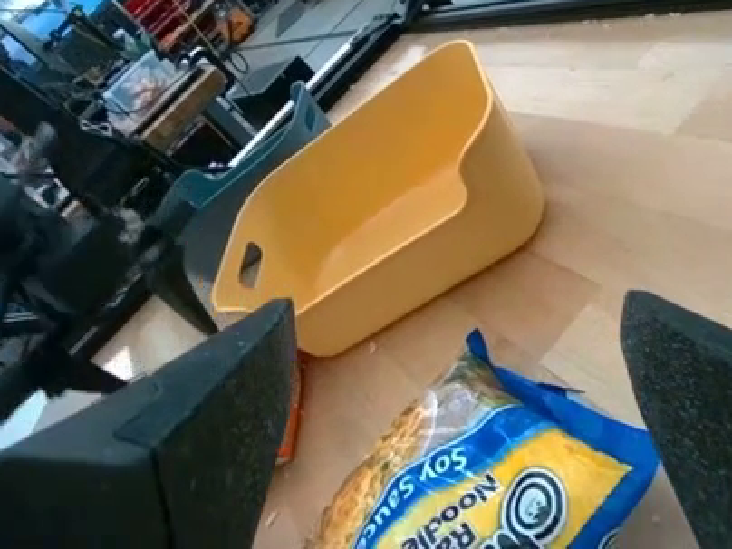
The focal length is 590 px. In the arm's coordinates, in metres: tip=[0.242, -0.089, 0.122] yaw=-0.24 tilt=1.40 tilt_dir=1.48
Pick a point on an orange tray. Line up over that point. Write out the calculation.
Orange tray: at (368, 223)
Spot straight below the gripper: below the image
Gap right in the image ≈ -0.141 m
Gap up in the image ≈ 0.305 m
Image right, in the arm's axes = (cos(yaw), sin(yaw)) = (cos(-0.24), sin(-0.24)) = (0.971, -0.238)
Image up, in the arm's axes = (-sin(yaw), cos(yaw)) = (0.238, 0.971)
Move = gap right × image right + gap up × image up = -0.141 × (0.971, -0.238) + 0.305 × (0.238, 0.971) = (-0.064, 0.330) m
Goal = tip + move = (0.242, -0.089) + (-0.064, 0.330) = (0.178, 0.241) m
Distance to move = √((-0.064)² + 0.330²) = 0.336 m
Lined up already (within 0.02 m)? 0.336 ≥ 0.02, so no
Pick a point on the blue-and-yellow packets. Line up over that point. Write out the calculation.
Blue-and-yellow packets: at (515, 477)
Spot straight below the gripper: below the image
Gap right in the image ≈ -0.041 m
Gap up in the image ≈ 0.034 m
Image right, in the arm's axes = (cos(yaw), sin(yaw)) = (cos(-0.24), sin(-0.24)) = (0.971, -0.238)
Image up, in the arm's axes = (-sin(yaw), cos(yaw)) = (0.238, 0.971)
Move = gap right × image right + gap up × image up = -0.041 × (0.971, -0.238) + 0.034 × (0.238, 0.971) = (-0.032, 0.043) m
Goal = tip + move = (0.242, -0.089) + (-0.032, 0.043) = (0.210, -0.046) m
Distance to move = √((-0.032)² + 0.043²) = 0.054 m
Lined up already (within 0.02 m)? 0.054 ≥ 0.02, so no
